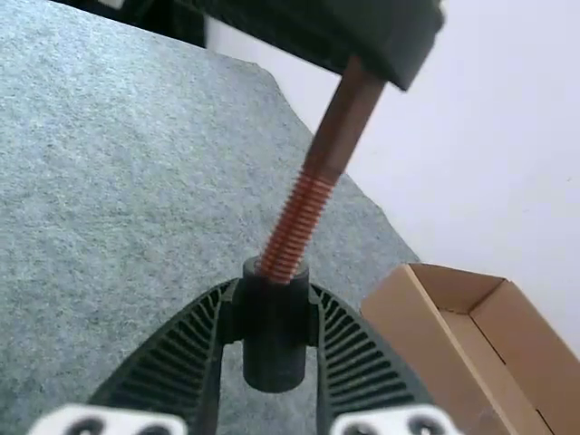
distance from camera to the black sleeve at (272,332) (mm): 119
Euclidean the spot at pixel (271,333)–the spot at pixel (228,17) (mm): 87
the spot at pixel (413,85) depth value (mm): 540
